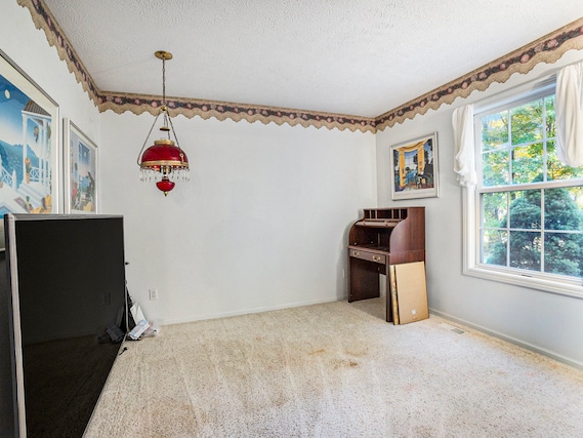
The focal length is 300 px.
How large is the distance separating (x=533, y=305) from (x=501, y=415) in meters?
1.19

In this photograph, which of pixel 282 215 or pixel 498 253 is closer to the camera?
pixel 498 253

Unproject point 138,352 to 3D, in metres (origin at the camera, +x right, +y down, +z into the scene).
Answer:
(-1.37, 1.19, 2.67)

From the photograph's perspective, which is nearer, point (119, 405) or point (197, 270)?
point (119, 405)

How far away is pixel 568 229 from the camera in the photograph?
2420 millimetres

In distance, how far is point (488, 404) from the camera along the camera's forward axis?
1921mm

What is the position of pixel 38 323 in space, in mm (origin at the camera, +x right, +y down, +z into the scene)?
(-871, 359, 1016)

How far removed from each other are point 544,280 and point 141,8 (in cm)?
363

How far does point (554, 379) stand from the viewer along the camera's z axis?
2.19m

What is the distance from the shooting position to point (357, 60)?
2.66 metres

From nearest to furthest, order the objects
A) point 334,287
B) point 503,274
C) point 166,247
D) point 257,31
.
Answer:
1. point 257,31
2. point 503,274
3. point 166,247
4. point 334,287

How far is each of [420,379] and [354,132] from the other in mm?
3148

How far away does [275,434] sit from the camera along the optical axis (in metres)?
1.68

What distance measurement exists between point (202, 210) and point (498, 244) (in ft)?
10.2

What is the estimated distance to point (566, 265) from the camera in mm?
2451

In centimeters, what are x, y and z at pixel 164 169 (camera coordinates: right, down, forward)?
(-109, -42, 255)

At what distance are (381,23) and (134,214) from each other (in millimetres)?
2930

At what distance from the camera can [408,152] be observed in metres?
3.82

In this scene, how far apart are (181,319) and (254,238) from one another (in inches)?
49.1

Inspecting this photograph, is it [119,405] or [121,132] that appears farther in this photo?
[121,132]

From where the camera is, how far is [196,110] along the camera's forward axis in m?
3.46

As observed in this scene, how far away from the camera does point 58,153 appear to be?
6.34 ft

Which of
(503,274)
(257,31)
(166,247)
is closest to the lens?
(257,31)
